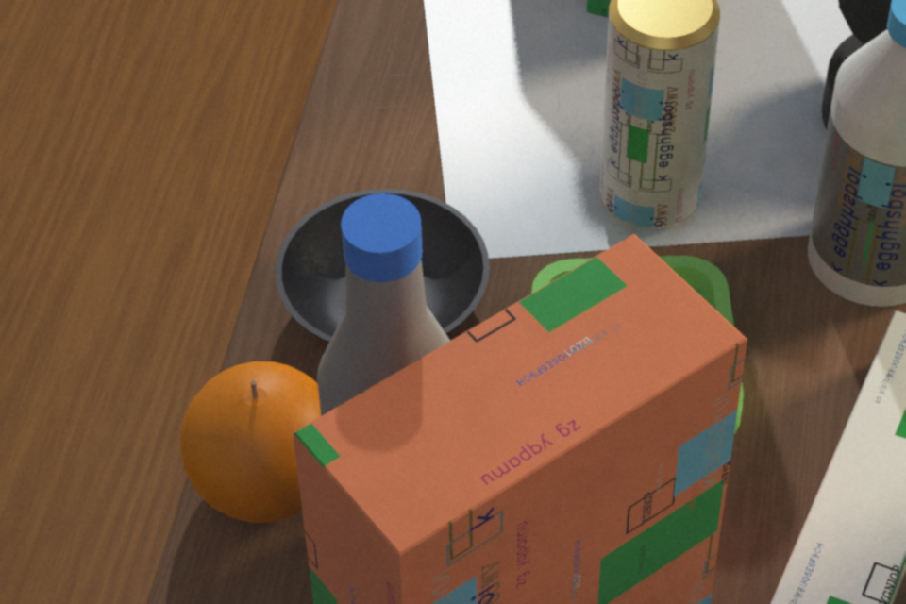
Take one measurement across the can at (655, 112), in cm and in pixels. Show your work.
Real span ≈ 5.1 cm
Opposite edges: (604, 110), (709, 115)
Span in the image = sqrt((709 - 604)^2 + (115 - 110)^2) = 105 px
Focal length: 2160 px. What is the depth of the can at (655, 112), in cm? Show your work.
Depth = focal length * real span / span in the image = 2160 * 5.1 / 105 = 104.9 cm
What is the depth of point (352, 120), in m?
1.172
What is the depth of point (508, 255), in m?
1.107
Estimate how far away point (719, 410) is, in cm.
83.7
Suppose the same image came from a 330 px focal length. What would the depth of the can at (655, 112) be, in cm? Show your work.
Depth = focal length * real span / span in the image = 330 * 5.1 / 105 = 16.0 cm
